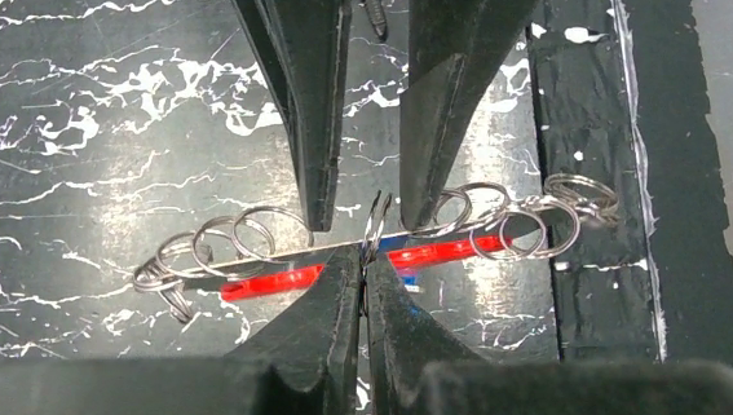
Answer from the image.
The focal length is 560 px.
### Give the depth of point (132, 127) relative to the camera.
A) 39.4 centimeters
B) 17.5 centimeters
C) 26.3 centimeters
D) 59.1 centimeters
A)

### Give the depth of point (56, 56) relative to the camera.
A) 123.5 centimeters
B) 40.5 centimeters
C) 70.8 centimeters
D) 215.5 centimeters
B)

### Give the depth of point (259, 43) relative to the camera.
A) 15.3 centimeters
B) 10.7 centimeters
A)

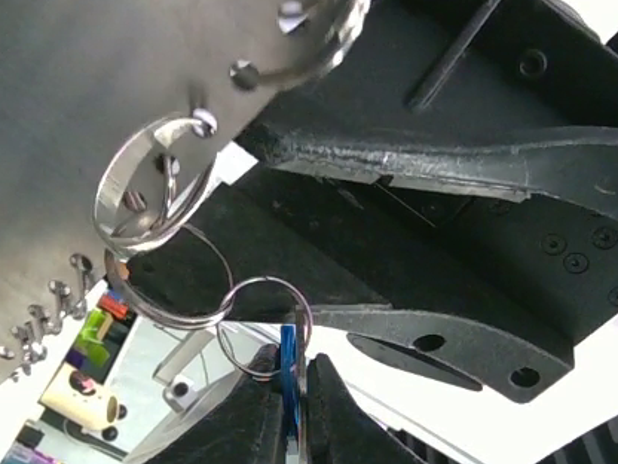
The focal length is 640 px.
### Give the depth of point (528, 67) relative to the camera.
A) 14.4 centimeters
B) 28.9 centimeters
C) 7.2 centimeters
A)

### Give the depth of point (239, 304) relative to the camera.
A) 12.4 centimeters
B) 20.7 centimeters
A)

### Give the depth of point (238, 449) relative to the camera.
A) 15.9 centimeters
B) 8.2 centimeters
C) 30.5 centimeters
B)

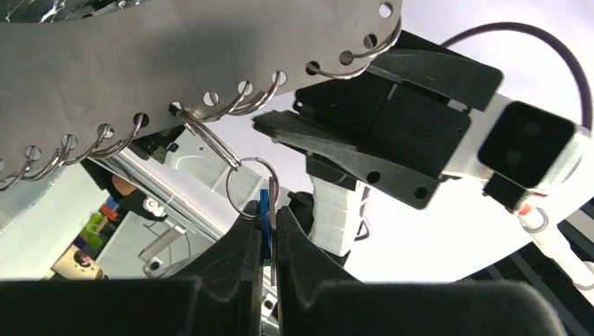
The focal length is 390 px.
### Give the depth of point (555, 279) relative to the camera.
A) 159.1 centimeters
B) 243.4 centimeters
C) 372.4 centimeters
B)

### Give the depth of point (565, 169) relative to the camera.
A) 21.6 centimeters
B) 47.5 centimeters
A)

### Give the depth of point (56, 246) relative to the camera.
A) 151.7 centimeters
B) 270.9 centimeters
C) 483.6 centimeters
B)

